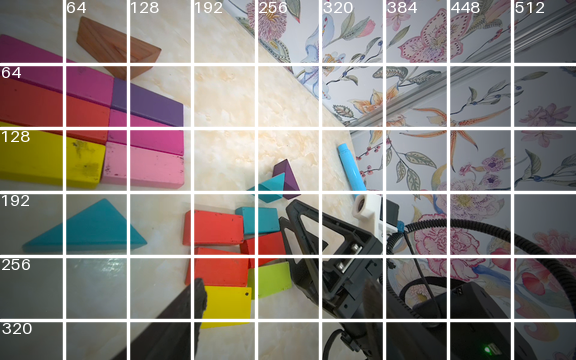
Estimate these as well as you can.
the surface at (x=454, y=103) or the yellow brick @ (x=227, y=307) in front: The yellow brick @ (x=227, y=307)
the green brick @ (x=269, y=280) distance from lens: 23.3 centimetres
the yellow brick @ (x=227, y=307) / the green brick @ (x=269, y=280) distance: 5.8 centimetres
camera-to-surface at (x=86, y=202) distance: 15.0 centimetres
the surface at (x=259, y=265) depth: 23.0 centimetres
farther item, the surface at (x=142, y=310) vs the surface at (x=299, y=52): The surface at (x=299, y=52)
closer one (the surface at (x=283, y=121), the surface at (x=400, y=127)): The surface at (x=283, y=121)
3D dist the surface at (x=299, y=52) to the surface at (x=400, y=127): 40.7 centimetres
